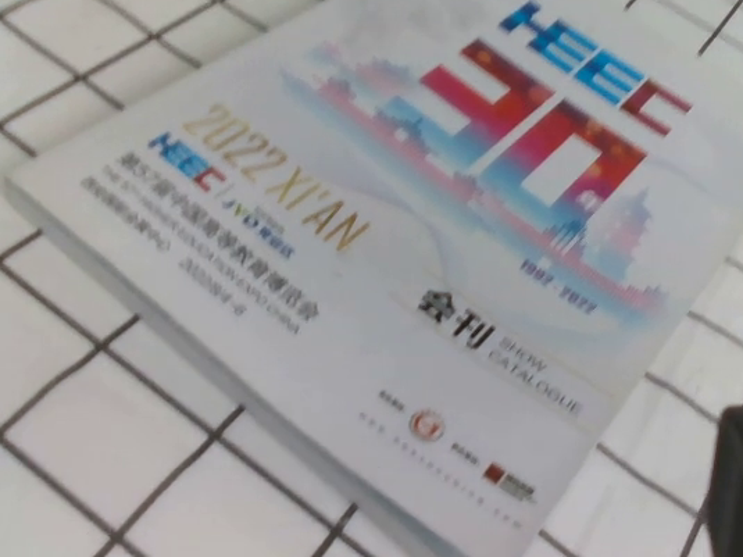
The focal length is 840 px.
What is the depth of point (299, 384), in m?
0.272
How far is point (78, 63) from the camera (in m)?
0.338
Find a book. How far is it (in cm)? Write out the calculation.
Position in the image: (415, 224)
Edges: (214, 63), (651, 362)
Apparent size = √((651 − 214)² + (362 − 63)²) = 529 px
True size ≈ 20.8 cm
Distance = focal length × true size / apparent size = 840 × 20.8 / 529 = 33.0 cm
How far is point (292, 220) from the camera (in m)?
0.309
